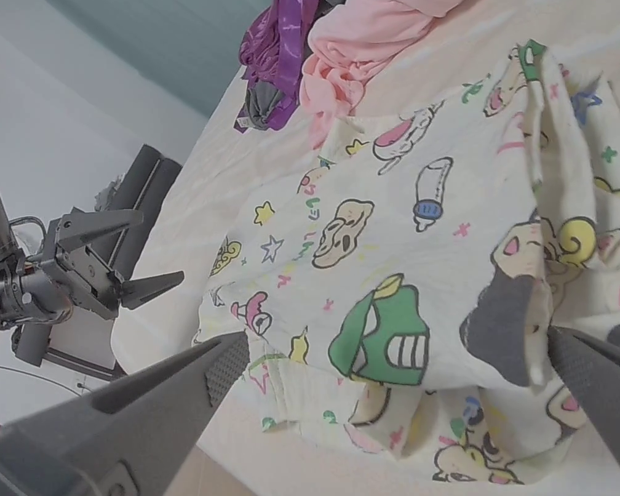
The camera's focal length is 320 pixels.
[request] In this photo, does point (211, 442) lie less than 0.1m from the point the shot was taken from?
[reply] no
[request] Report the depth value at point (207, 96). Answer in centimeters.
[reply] 226.2cm
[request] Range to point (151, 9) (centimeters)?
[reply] 160.8cm
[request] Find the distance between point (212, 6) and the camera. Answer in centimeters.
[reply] 152.0cm
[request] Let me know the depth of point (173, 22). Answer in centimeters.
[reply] 167.8cm
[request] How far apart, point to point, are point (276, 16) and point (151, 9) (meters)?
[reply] 1.896m
